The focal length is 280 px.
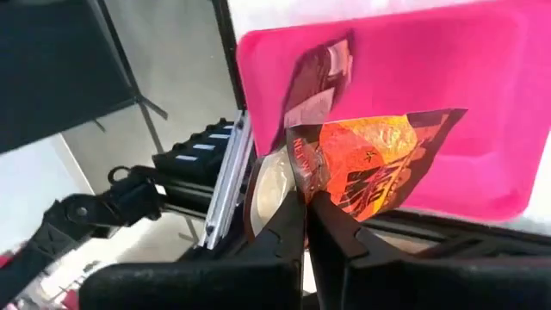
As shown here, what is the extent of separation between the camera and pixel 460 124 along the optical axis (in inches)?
8.46

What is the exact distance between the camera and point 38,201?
9.038 ft

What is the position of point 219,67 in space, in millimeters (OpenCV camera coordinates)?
(-295, -418, 1328)

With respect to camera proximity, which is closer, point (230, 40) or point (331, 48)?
point (331, 48)

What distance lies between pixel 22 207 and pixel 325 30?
3.59 m

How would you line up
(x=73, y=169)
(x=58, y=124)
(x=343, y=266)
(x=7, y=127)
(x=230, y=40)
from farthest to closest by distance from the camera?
(x=73, y=169)
(x=58, y=124)
(x=7, y=127)
(x=230, y=40)
(x=343, y=266)

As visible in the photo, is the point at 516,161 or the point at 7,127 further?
the point at 7,127

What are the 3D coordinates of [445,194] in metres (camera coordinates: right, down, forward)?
(0.113, 0.027, 0.193)

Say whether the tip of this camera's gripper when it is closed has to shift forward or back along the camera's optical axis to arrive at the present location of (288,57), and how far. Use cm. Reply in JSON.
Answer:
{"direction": "forward", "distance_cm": 9.0}

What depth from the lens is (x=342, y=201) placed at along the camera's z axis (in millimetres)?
122

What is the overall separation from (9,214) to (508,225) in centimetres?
367.4

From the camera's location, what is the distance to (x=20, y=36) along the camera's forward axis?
1423mm

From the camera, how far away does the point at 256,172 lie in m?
0.12

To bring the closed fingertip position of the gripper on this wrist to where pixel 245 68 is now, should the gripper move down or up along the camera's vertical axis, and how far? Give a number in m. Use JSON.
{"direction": "up", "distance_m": 0.084}

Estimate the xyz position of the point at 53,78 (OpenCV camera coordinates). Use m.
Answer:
(-1.286, -0.433, 1.561)

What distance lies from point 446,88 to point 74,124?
201.7cm

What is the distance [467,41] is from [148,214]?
0.49 metres

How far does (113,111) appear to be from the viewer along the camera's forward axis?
71.33 inches

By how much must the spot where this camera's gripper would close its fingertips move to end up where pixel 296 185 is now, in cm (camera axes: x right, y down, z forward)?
(-0.5, -0.8, -0.7)

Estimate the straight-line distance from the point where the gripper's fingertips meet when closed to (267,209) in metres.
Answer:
0.02

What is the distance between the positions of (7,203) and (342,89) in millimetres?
3543

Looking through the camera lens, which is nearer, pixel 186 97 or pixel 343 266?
pixel 343 266

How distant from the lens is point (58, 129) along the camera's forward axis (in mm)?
1633

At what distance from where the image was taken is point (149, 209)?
1.574 feet

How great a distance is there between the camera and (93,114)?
1725 millimetres

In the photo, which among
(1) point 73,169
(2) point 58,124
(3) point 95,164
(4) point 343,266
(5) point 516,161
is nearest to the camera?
(4) point 343,266

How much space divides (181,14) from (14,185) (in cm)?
256.5
